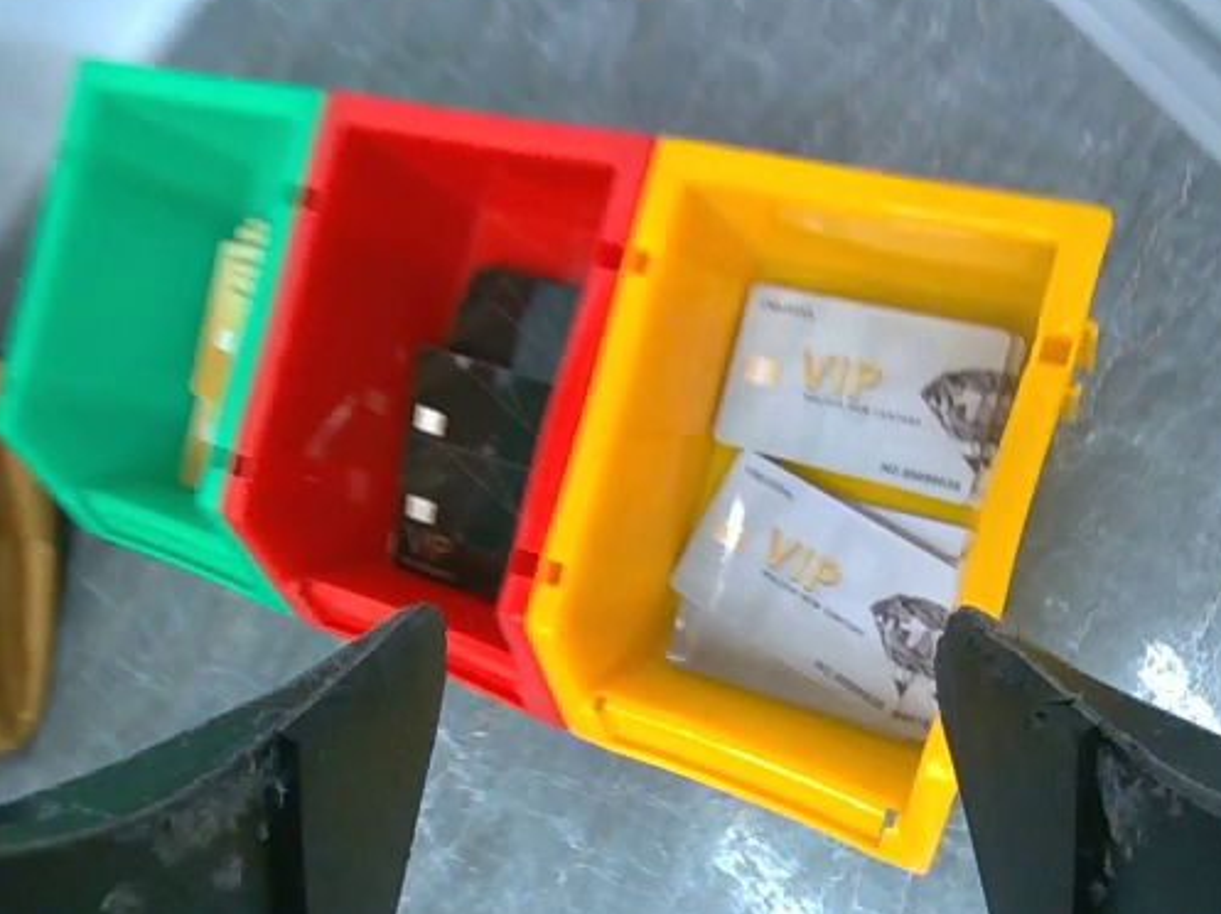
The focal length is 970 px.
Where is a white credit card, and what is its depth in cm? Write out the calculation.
Location: (870, 391)
Endpoints: (847, 475), (889, 309)
Size in the image = √((889 - 847)² + (475 - 309)²) = 171 px
Physical size ≈ 5.4 cm
Depth = focal length × physical size / size in the image = 970 × 5.4 / 171 = 30.6 cm
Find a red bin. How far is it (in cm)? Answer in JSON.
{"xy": [428, 195], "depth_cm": 33.4}
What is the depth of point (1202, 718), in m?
0.278
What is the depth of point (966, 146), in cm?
31.1
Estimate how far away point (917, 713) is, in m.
0.299
